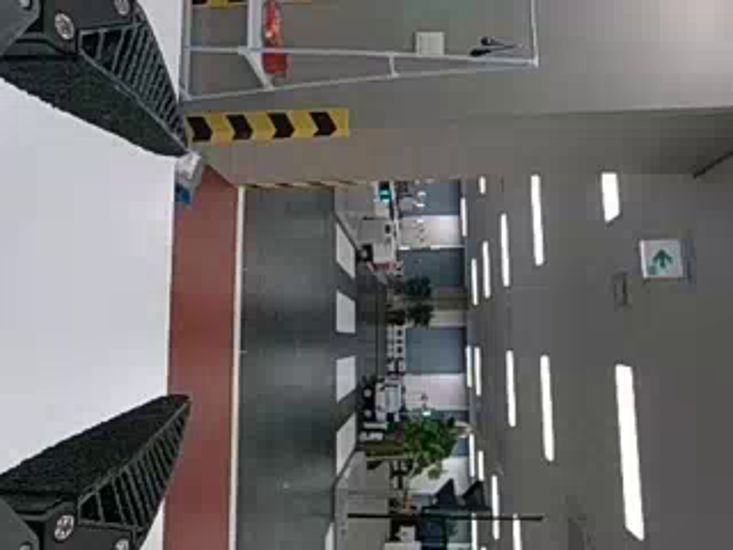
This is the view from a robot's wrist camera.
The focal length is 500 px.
distance from camera to the surface at <262, 35>? (in feet) Return JSON. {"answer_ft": 6.7}
please estimate depth for the surface at <493, 363>
(in feet) Return JSON. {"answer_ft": 31.2}
What depth would a depth sensor at the camera report for the surface at <188, 351>? (in feet) Return JSON. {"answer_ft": 8.0}
Estimate the distance that separates the surface at <188, 65> and the surface at <493, 363>. (in feet) Return JSON. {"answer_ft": 27.5}
How far away does the surface at <188, 65> sit from the point where this was shot? (in feet) Return JSON. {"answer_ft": 7.4}
Tell me the distance between the camera and the surface at <294, 177>. (in feet) Return JSON. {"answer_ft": 9.3}
